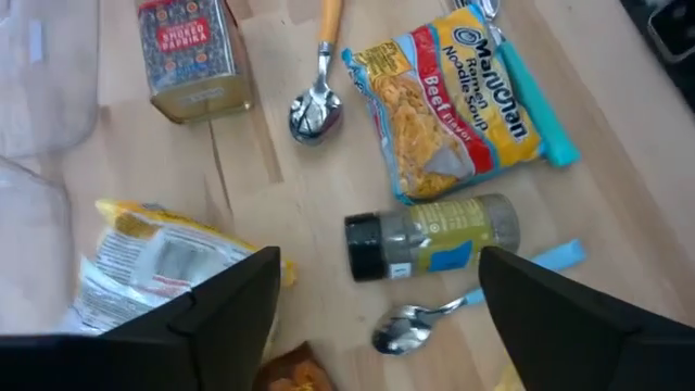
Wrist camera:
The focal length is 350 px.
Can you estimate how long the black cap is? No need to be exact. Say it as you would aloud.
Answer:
four centimetres
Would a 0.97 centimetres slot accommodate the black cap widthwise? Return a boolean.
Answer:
false
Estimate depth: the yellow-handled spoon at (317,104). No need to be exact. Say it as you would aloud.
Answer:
twenty-seven centimetres
